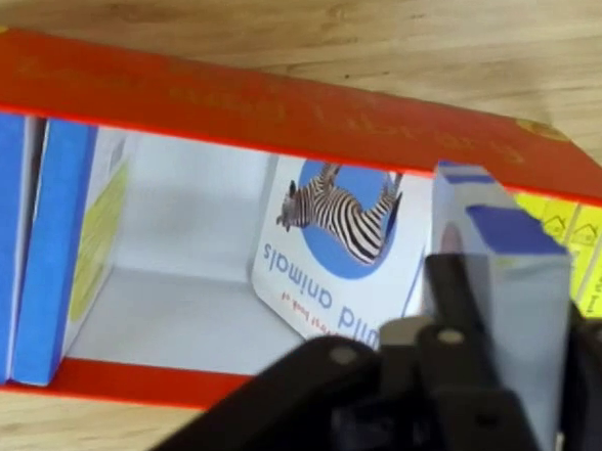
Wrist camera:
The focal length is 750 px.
<question>Depth-wise, the box at (233, 109) or the spot at (398, 35): which comes first? Return JSON.</question>
<answer>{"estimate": "box at (233, 109)"}</answer>
<question>Distance of the spot at (534, 85) relative to the leaning zebra book at (341, 251) in cm? Return JSON.</question>
<answer>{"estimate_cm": 11.9}</answer>
<question>What is the true 3D distance from the spot at (273, 84) to the box at (233, 109) in cm? Return JSON.</question>
<answer>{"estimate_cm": 4.8}</answer>
<question>what is distance of the leaning zebra book at (341, 251) to the camera
Use cm. Return JSON.</question>
<answer>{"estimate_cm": 31.0}</answer>
<question>When you look at this photo, can you tell me which of the two, the spot at (477, 355) or the spot at (273, 84), is positioned farther away from the camera that took it? Return JSON.</question>
<answer>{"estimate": "spot at (273, 84)"}</answer>
<question>Which has more distance from the camera: the spot at (363, 446) or the spot at (338, 276)? Return JSON.</question>
<answer>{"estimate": "spot at (338, 276)"}</answer>
<question>camera to the spot at (534, 85) distance pls
Use cm. Return JSON.</question>
<answer>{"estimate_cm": 33.4}</answer>
<question>Can you tell how far the spot at (570, 329) is from the camera in cm? Return JSON.</question>
<answer>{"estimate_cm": 13.1}</answer>
